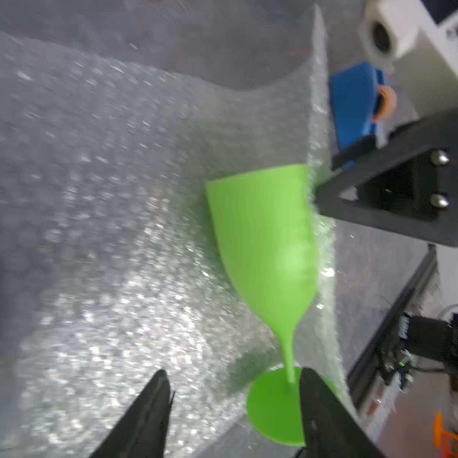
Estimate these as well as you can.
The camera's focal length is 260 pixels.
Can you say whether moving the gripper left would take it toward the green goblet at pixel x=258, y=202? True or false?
false

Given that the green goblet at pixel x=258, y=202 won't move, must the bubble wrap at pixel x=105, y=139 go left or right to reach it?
right

